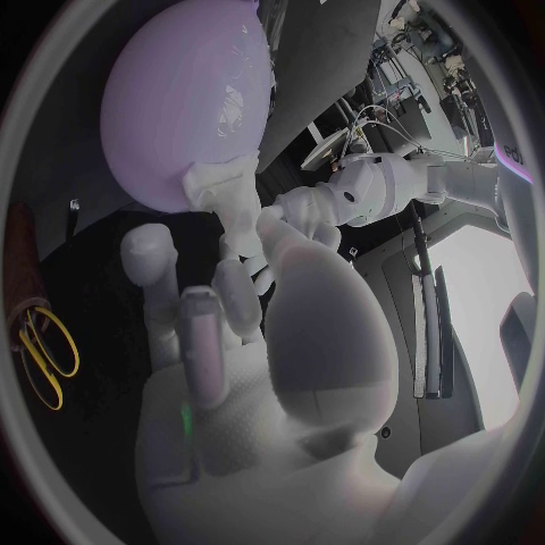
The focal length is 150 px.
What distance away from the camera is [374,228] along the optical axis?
7.546ft

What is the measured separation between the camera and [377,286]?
70.70 inches

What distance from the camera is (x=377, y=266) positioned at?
2.04m

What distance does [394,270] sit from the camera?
1742mm

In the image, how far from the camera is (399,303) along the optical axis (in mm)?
1400

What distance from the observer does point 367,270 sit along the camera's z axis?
213.6 centimetres

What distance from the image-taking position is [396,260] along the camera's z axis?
1.82 metres
